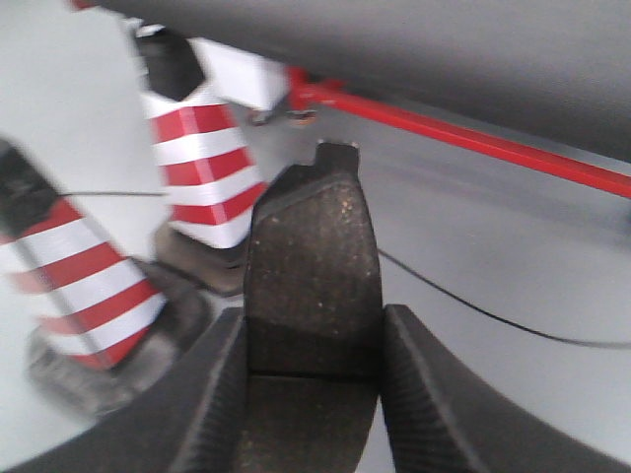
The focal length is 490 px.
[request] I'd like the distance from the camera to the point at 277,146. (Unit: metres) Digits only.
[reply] 1.7
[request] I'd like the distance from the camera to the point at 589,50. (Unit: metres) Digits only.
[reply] 0.5
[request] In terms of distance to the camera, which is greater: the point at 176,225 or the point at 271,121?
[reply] point at 271,121
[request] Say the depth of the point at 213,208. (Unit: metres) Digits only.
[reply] 1.2
